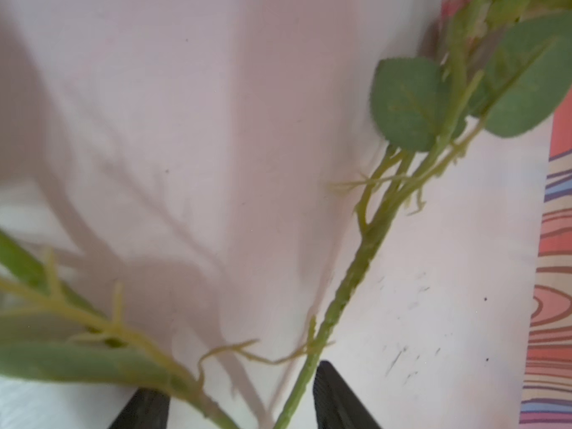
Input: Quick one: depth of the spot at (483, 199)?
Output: 21.3 centimetres.
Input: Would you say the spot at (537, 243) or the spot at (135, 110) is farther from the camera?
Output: The spot at (537, 243).
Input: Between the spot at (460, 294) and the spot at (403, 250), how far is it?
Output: 8.7 centimetres.
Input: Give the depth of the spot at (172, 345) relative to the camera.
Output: 8.9 centimetres.
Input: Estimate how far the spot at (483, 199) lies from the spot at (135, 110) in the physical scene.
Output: 22.2 centimetres.
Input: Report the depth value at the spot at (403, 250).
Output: 16.4 centimetres.
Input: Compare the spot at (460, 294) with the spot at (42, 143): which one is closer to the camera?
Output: The spot at (42, 143).
